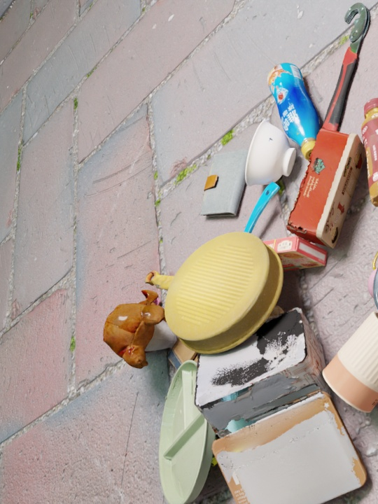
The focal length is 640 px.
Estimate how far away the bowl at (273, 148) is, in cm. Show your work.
Endpoints: (265, 120), (265, 185)
Real size ≈ 11.3 cm
Size in the image = 185 − 120 = 65 px
Depth = focal length × real size ÷ size in the image = 640 × 11.3 ÷ 65 = 111.3 cm
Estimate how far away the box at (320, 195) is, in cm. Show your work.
Endpoints: (351, 133), (312, 242)
Real size ≈ 17.7 cm
Size in the image = √((351 − 312)² + (242 − 133)²) = 116 px
Depth = focal length × real size ÷ size in the image = 640 × 17.7 ÷ 116 = 97.7 cm
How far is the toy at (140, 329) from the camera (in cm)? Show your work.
Endpoints: (103, 340), (159, 298)
Real size ≈ 12.8 cm
Size in the image = √((159 − 103)² + (340 − 298)²) = 70 px
Depth = focal length × real size ÷ size in the image = 640 × 12.8 ÷ 70 = 117.0 cm
